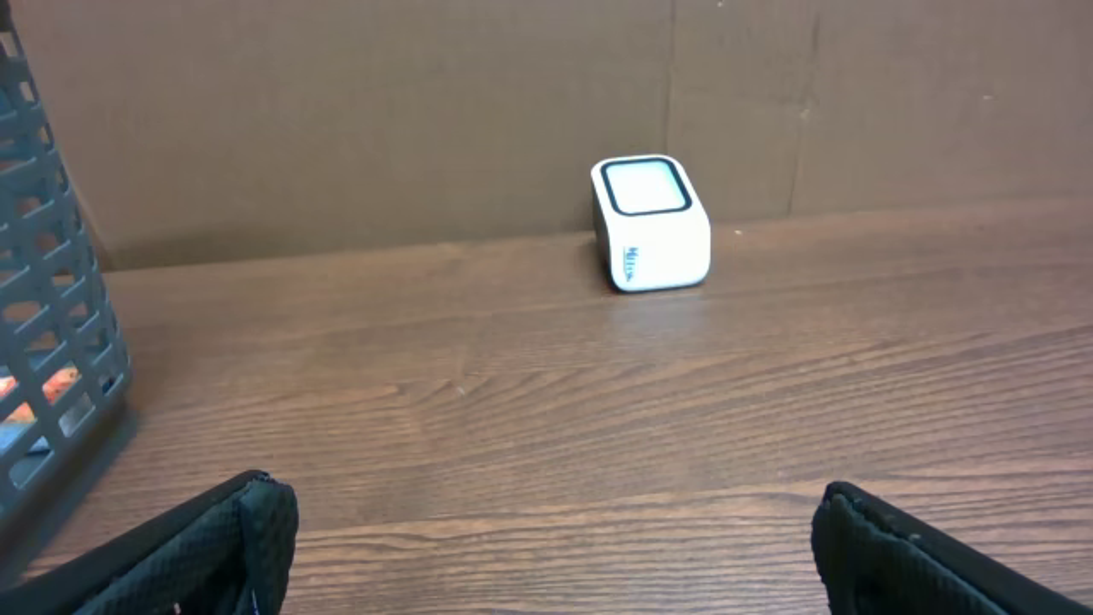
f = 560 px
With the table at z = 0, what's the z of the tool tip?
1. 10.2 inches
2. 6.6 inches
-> 2
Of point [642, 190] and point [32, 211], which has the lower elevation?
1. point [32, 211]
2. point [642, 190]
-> 2
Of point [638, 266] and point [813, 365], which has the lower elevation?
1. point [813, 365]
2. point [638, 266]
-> 1
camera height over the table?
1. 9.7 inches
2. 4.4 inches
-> 1
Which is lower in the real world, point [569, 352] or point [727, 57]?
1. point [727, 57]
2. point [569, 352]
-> 2
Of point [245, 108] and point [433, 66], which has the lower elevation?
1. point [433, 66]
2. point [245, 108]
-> 2
